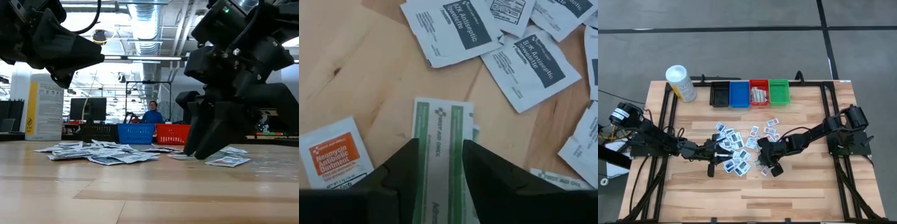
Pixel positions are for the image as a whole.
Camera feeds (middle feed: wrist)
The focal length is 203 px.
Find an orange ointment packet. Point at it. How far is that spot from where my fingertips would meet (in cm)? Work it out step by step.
Where the fingertips would meet: pixel (441, 146), depth ≈ 10.9 cm
Orange ointment packet: pixel (334, 155), depth ≈ 10.7 cm
Forward = object depth - fingertip depth = 10.7 - 10.9 = -0.2 cm
Right of the fingertips ≈ -5.7 cm
Down from the fingertips ≈ 0.4 cm
Total distance = sqrt(forward^2 + right^2 + down^2) = sqrt((-0.2)^2 + (-5.7)^2 + 0.4^2) = 5.7 cm
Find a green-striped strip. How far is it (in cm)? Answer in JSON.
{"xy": [439, 149], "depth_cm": 11.4}
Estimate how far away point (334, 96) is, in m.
0.12
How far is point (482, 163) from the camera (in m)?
0.08
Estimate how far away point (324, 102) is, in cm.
11.4
